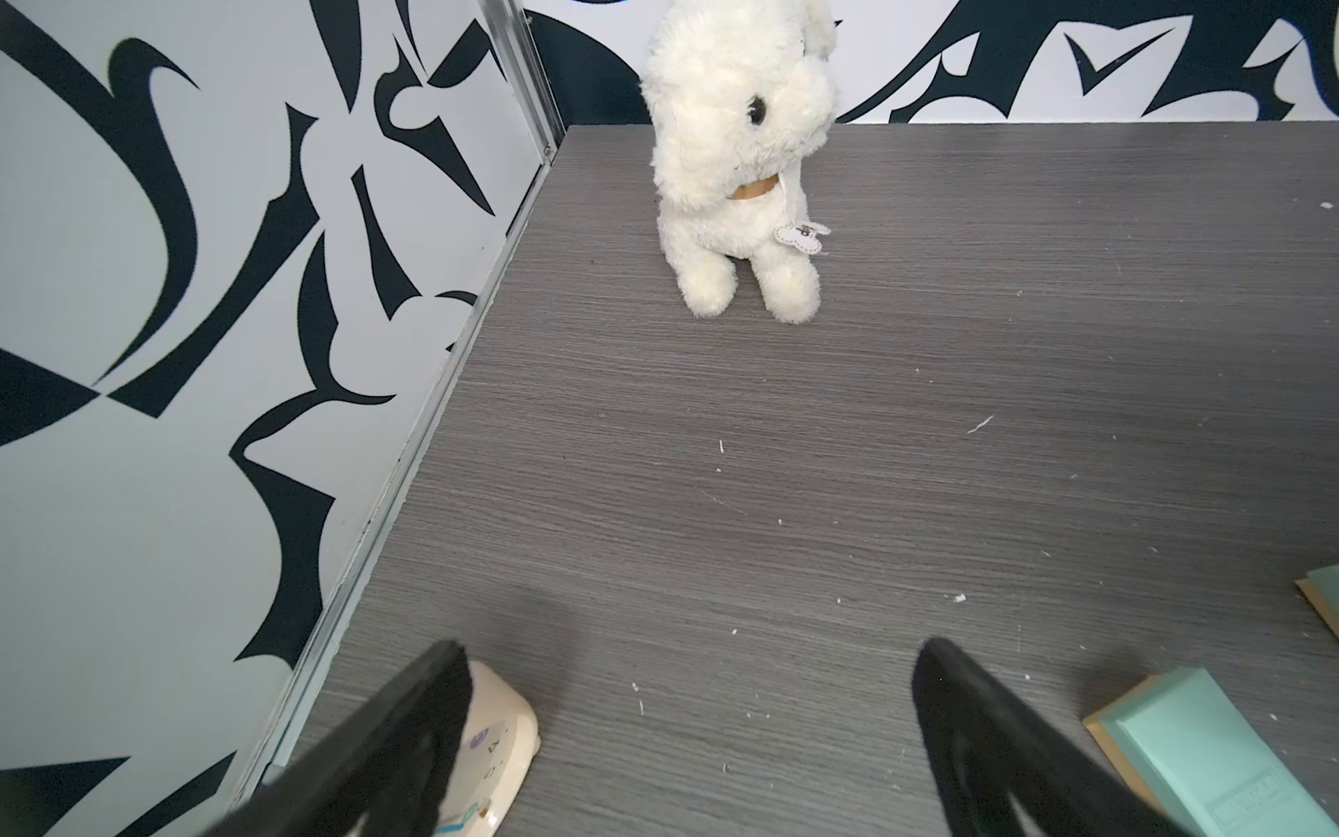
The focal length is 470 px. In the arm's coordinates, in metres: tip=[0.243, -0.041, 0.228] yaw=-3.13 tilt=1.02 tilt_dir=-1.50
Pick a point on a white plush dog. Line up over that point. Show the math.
White plush dog: at (736, 85)
Where the gripper would land: (724, 695)
Gap right in the image ~ 0.028 m
Gap up in the image ~ 0.259 m
Image right, in the arm's axes = (cos(yaw), sin(yaw)) = (cos(-3.13), sin(-3.13)) = (-1.000, -0.012)
Image up, in the arm's axes = (-sin(yaw), cos(yaw)) = (0.012, -1.000)
Move = gap right * image right + gap up * image up = 0.028 * (-1.000, -0.012) + 0.259 * (0.012, -1.000) = (-0.025, -0.259) m
New position = tip + move = (0.243, -0.041) + (-0.025, -0.259) = (0.218, -0.300) m
Distance to move = sqrt((-0.025)**2 + (-0.259)**2) = 0.260 m
Already lined up (within 0.02 m)? 0.260 >= 0.02, so no
